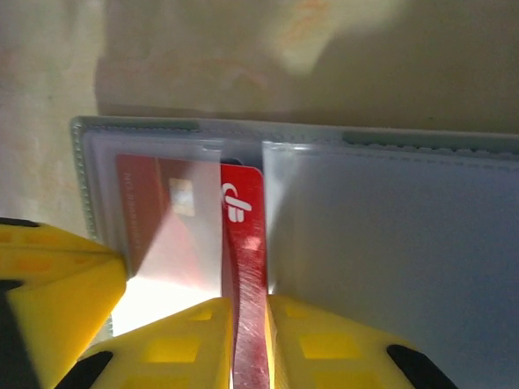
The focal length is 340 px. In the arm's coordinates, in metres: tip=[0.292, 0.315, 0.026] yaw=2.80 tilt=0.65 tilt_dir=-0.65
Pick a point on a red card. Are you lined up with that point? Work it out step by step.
Red card: pixel (242, 222)
Spot straight below the gripper: (257, 305)
Error right in the image ~ -0.004 m
Error up in the image ~ 0.024 m
Image right, in the arm's axes = (cos(yaw), sin(yaw)) = (cos(2.80), sin(2.80)) = (-0.942, 0.335)
Image up, in the arm's axes = (-sin(yaw), cos(yaw)) = (-0.335, -0.942)
Move = error right * image right + error up * image up = -0.004 * (-0.942, 0.335) + 0.024 * (-0.335, -0.942) = (-0.004, -0.024) m
New position = tip + move = (0.292, 0.315) + (-0.004, -0.024) = (0.288, 0.291) m
Distance to move = sqrt((-0.004)**2 + (-0.024)**2) = 0.024 m
Lined up (within 0.02 m)? 0.024 >= 0.02, so no
